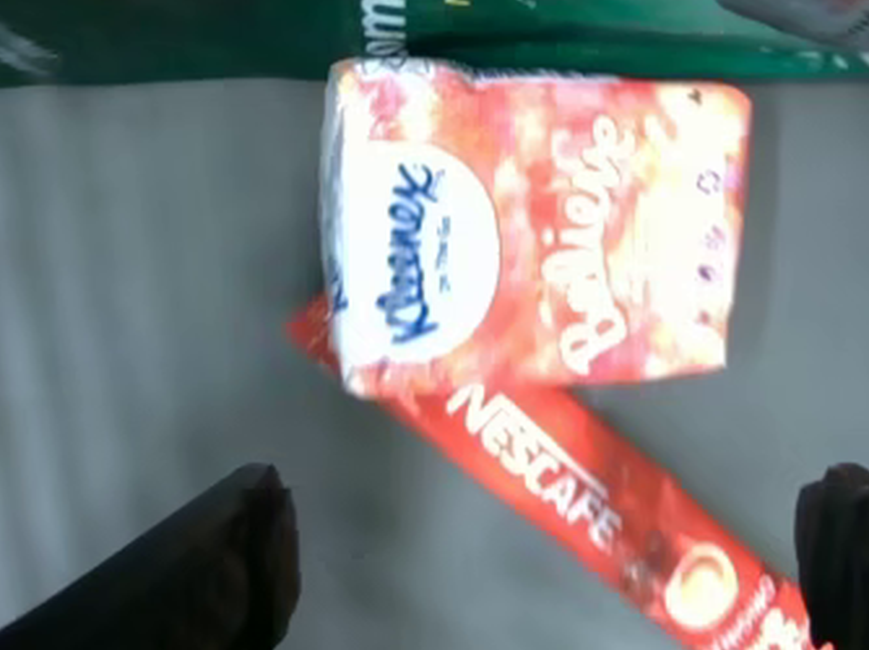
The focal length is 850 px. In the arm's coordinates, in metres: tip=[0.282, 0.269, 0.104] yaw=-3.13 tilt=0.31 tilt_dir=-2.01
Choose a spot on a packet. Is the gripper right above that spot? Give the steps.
Packet: at (532, 193)
Spot straight below the gripper: (512, 358)
Gap right in the image: about 0.003 m
Gap up in the image: about 0.028 m
Image right, in the arm's axes = (cos(yaw), sin(yaw)) = (cos(-3.13), sin(-3.13)) = (-1.000, -0.012)
Image up, in the arm's axes = (-sin(yaw), cos(yaw)) = (0.012, -1.000)
Move = gap right * image right + gap up * image up = 0.003 * (-1.000, -0.012) + 0.028 * (0.012, -1.000) = (-0.003, -0.028) m
Goal = tip + move = (0.282, 0.269) + (-0.003, -0.028) = (0.279, 0.241) m
Length of the move = sqrt((-0.003)^2 + (-0.028)^2) = 0.028 m
Lined up (within 0.02 m)? 0.028 >= 0.02, so no
